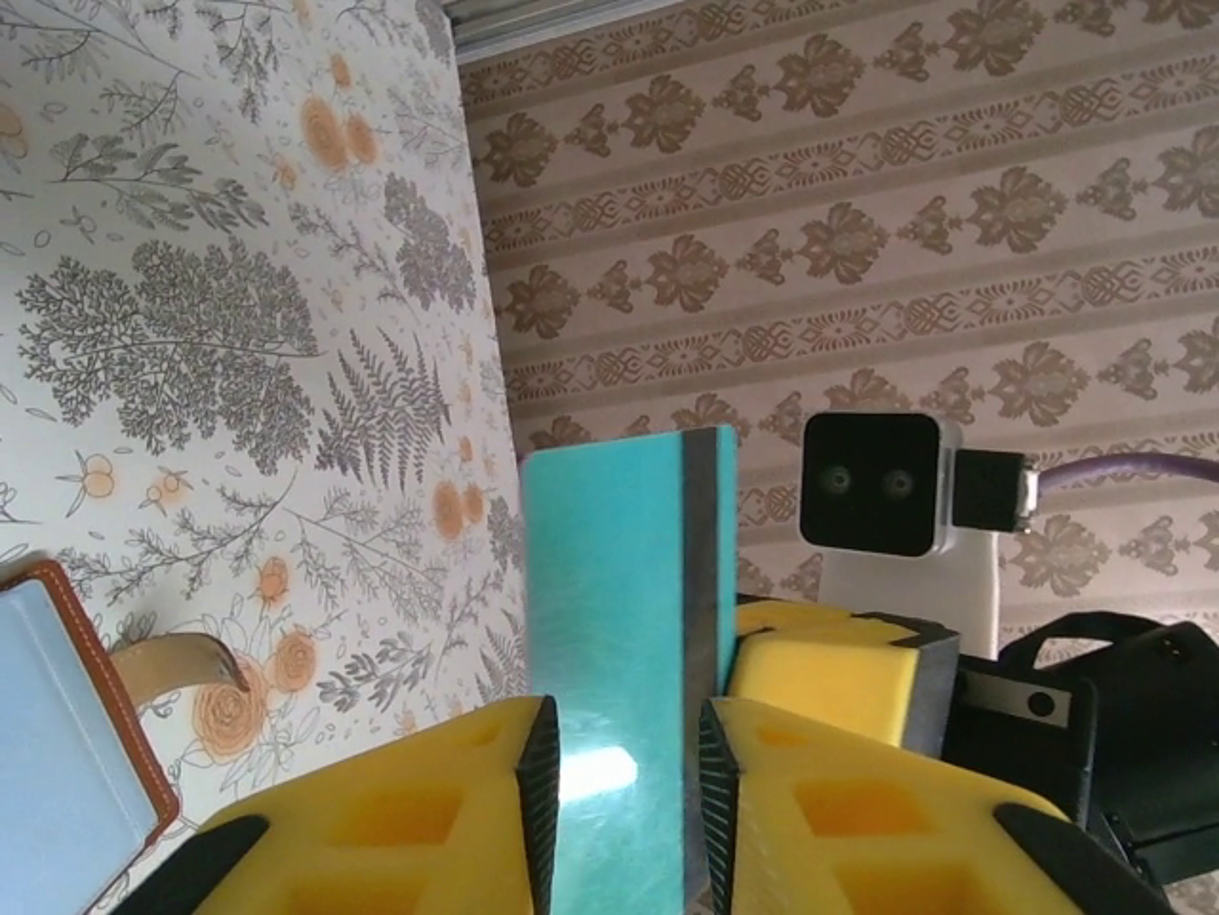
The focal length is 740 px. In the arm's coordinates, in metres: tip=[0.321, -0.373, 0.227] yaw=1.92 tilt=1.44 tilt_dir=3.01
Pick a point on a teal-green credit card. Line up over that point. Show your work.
Teal-green credit card: at (633, 515)
Spot straight below the gripper: left of the image
Error right in the image ≈ 0.001 m
Error up in the image ≈ 0.032 m
Image right, in the arm's axes = (cos(yaw), sin(yaw)) = (cos(1.92), sin(1.92)) = (-0.342, 0.940)
Image up, in the arm's axes = (-sin(yaw), cos(yaw)) = (-0.940, -0.342)
Move = error right × image right + error up × image up = 0.001 × (-0.342, 0.940) + 0.032 × (-0.940, -0.342) = (-0.030, -0.010) m
New position = tip + move = (0.321, -0.373) + (-0.030, -0.010) = (0.291, -0.383) m
Length of the move = √((-0.030)² + (-0.010)²) = 0.032 m
Lined up already (within 0.02 m)? 0.032 ≥ 0.02, so no
